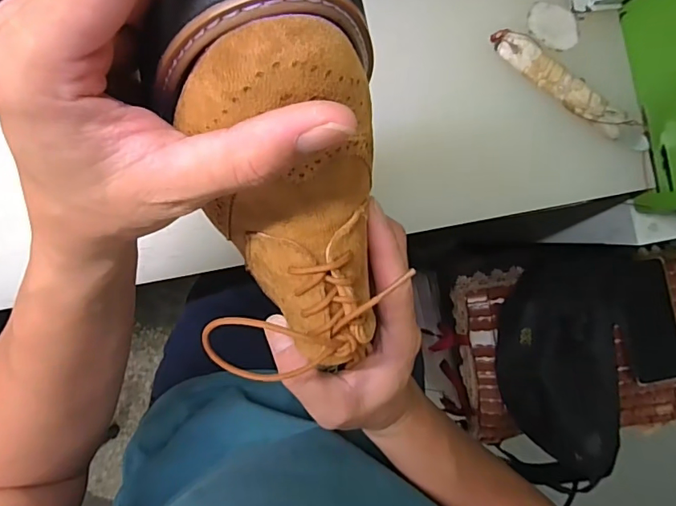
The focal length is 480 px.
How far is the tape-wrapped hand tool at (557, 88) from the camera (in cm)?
43.5
